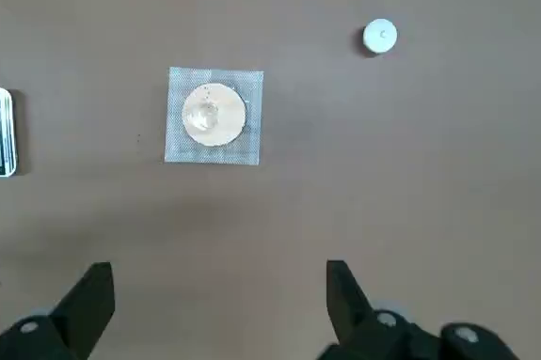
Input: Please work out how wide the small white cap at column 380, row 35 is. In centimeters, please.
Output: 5.2
